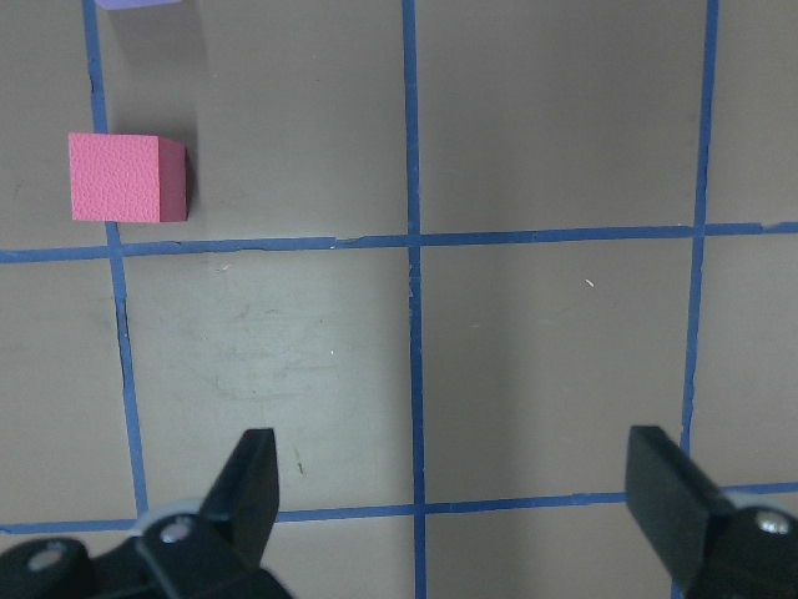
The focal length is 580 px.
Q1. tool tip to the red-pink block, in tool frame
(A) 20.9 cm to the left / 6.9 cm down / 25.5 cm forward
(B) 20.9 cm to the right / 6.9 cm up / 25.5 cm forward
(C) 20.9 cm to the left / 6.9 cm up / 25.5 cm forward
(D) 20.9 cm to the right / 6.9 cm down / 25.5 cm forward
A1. C

